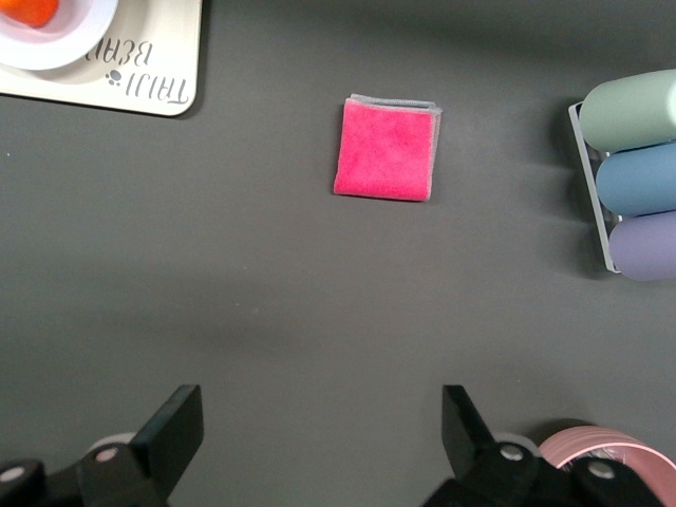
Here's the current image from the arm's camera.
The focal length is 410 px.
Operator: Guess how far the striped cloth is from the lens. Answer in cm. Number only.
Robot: not in the image
Operator: Could you tell me how far apart the pink cloth at (387, 149) and the spot at pixel (526, 407) really are in cm? Number only.
Robot: 40.9
Operator: How far from the camera would you say the tray at (138, 75) is in cm? Number only.
Robot: 50.7
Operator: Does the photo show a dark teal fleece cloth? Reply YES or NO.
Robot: NO
